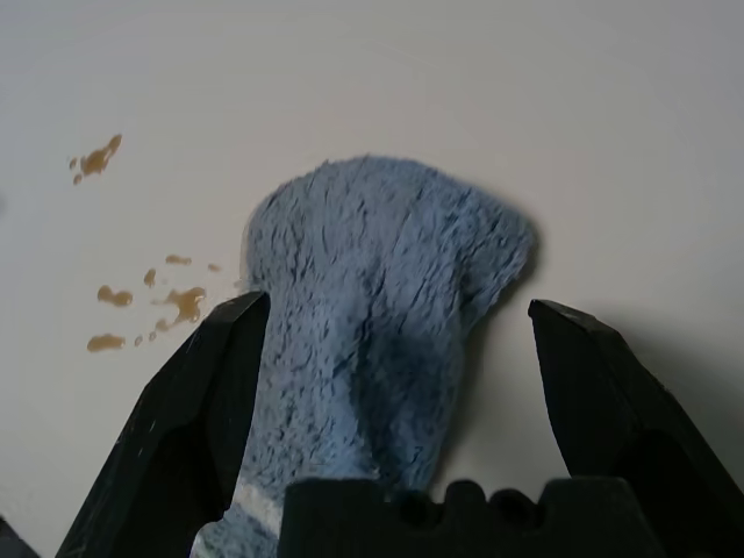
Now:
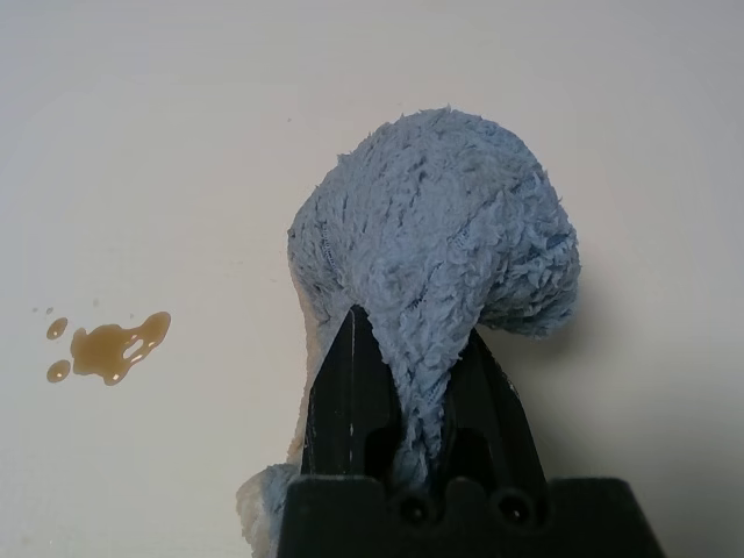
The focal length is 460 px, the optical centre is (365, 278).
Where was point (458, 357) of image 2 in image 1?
on the gripper
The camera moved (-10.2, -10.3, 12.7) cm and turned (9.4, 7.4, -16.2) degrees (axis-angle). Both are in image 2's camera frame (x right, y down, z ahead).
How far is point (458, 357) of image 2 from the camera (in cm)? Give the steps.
Match in image 1: it moves with the camera, so can't triangulate
Depth: about 8.6 cm
